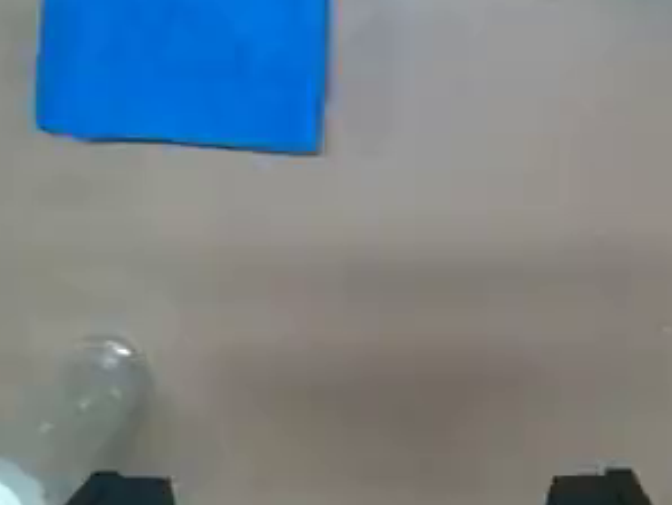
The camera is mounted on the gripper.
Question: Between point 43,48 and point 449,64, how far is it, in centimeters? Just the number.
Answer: 26.8

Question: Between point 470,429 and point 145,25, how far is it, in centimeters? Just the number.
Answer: 36.5

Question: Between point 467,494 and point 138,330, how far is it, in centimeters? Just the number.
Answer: 27.2

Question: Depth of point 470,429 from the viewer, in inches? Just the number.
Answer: 25.6

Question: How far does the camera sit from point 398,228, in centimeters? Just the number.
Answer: 62.4

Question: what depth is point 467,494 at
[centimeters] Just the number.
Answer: 65.9

